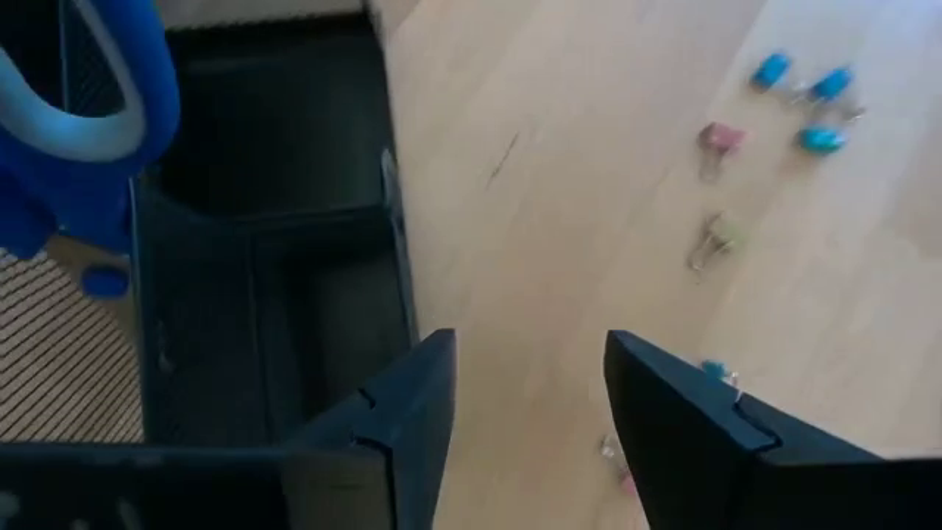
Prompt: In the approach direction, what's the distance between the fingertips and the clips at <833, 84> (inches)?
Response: 5.8 inches.

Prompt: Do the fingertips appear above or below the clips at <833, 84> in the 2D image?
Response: Below.

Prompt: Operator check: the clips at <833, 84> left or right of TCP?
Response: Right.

